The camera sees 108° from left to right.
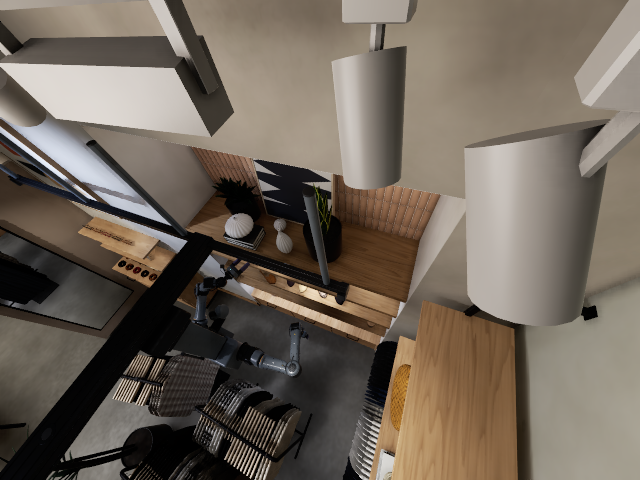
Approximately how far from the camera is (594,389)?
0.69 metres

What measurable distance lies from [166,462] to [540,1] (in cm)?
295.2

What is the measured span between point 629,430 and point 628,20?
988mm

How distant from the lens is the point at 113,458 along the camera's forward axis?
225.3 centimetres

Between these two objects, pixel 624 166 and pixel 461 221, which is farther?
pixel 461 221

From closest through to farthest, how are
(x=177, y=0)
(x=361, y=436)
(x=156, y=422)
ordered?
(x=177, y=0) → (x=361, y=436) → (x=156, y=422)

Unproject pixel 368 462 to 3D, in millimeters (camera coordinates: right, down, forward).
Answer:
(298, 1368, 1433)

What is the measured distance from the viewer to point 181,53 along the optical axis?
0.28 meters

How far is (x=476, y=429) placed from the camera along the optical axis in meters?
0.88

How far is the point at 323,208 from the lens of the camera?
1.29 meters

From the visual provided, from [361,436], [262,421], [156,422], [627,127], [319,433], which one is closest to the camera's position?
[627,127]

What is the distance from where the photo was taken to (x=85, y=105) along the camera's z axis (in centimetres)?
38.5

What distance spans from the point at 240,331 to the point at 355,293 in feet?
7.64

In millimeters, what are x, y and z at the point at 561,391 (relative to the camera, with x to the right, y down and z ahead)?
(829, 520, 800)

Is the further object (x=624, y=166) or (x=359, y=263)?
(x=359, y=263)

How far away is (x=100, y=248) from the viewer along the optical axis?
317.9cm

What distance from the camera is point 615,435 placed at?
1.999 feet

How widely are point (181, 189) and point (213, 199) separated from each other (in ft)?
1.00

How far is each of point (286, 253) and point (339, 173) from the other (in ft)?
3.36

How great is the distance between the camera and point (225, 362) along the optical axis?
5.230ft

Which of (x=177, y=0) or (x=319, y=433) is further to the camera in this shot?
(x=319, y=433)

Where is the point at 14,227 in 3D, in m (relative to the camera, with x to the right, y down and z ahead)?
(-3.162, -0.129, 2.413)

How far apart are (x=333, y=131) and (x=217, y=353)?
161.4cm
